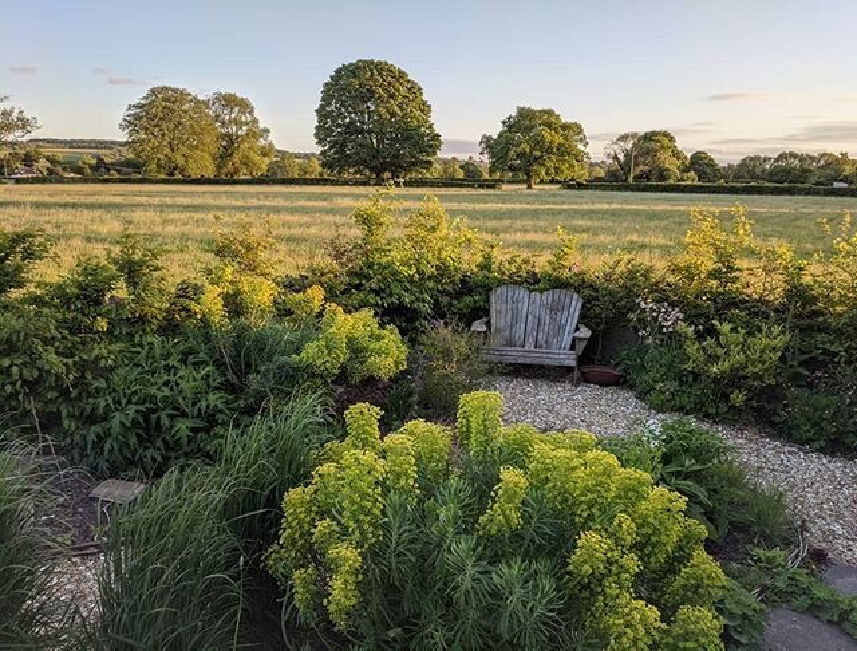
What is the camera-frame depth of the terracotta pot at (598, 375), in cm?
557.6
